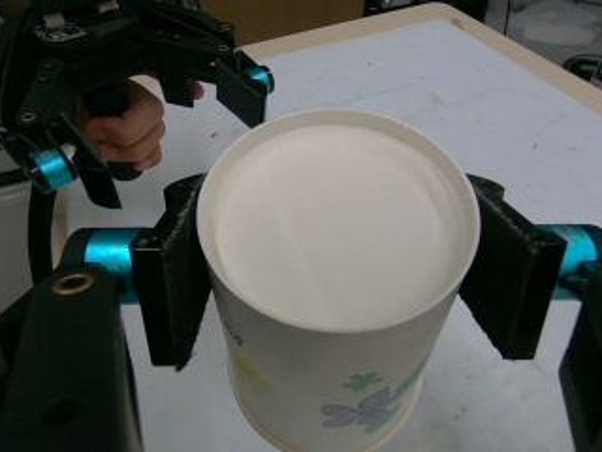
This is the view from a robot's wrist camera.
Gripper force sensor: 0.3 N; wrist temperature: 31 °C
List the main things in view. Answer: In view are an upside-down paper cup with a floral print, black gripper jaws with blue metallic parts, another black device with a hand behind it, and a white-topped table.
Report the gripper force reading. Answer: The gripper force reading is 0.3 N.
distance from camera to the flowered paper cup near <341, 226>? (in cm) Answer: Approx. 8.8 centimeters
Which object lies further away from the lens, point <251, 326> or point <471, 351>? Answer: Point <471, 351>
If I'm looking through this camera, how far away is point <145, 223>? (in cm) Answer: Approx. 33.6 centimeters
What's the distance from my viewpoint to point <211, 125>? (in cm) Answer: Approx. 42.2 centimeters
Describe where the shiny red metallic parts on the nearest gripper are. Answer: The shiny metallic parts on the nearest gripper are blue, not red, and sit behind the jaws on the left and right.
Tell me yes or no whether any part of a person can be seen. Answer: Yes, part of a person's hand can be seen at the upper left.
